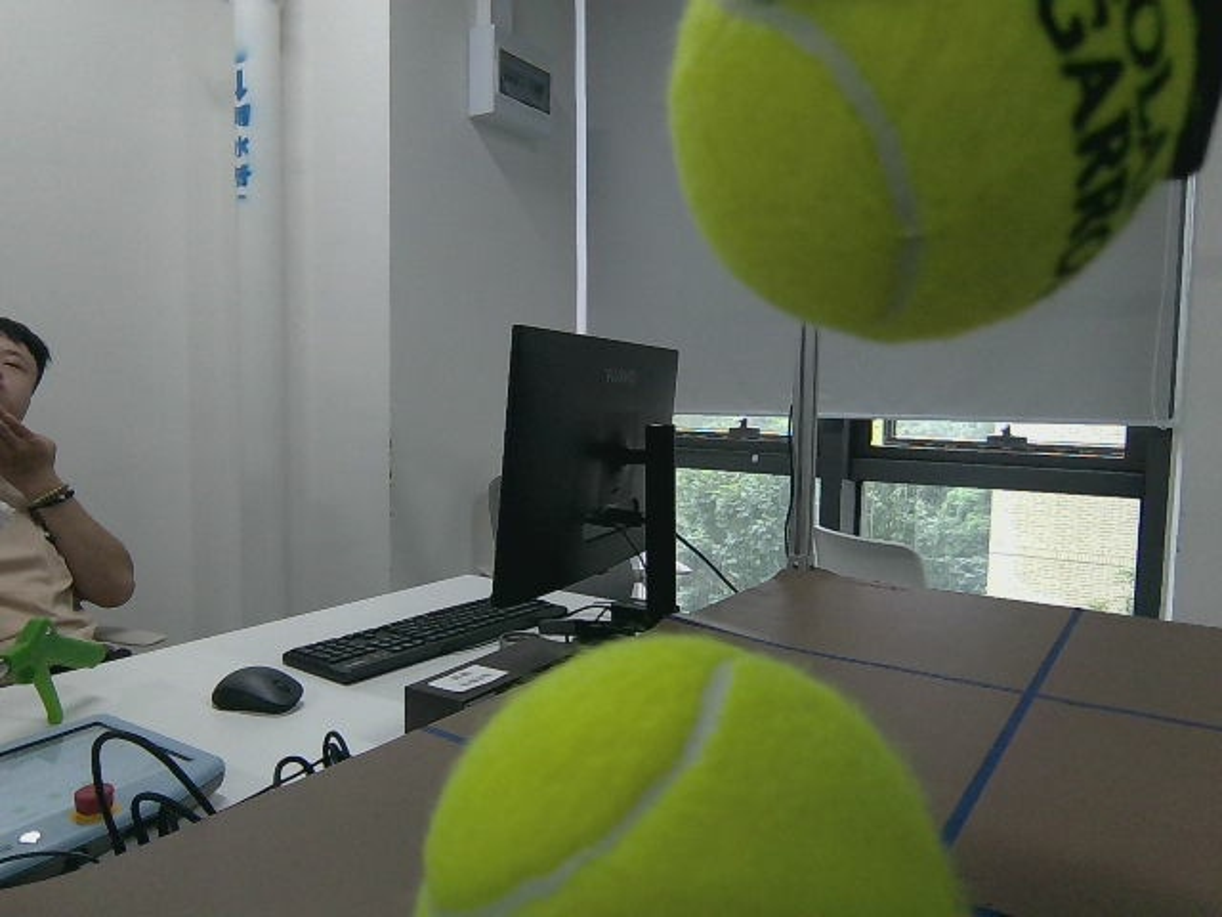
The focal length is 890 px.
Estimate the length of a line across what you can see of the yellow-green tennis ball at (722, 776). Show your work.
Real span ≈ 5.1 cm
Edges: (451, 776), (909, 776)
Apparent span = 909 − 451 = 458 px
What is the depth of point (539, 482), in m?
1.032
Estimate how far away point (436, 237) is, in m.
2.459
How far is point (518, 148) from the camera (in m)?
2.718
